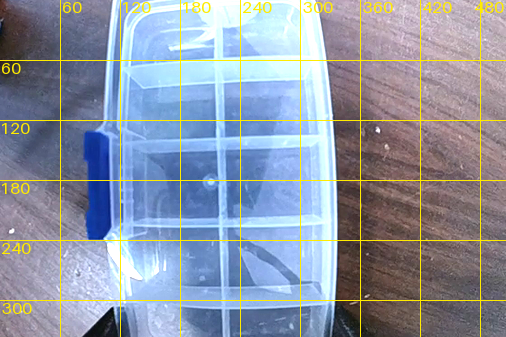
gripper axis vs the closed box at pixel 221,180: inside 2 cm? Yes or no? No
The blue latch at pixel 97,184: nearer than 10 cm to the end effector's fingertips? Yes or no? Yes
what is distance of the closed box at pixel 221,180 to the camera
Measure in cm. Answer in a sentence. The depth at the closed box at pixel 221,180 is 10.2 cm.
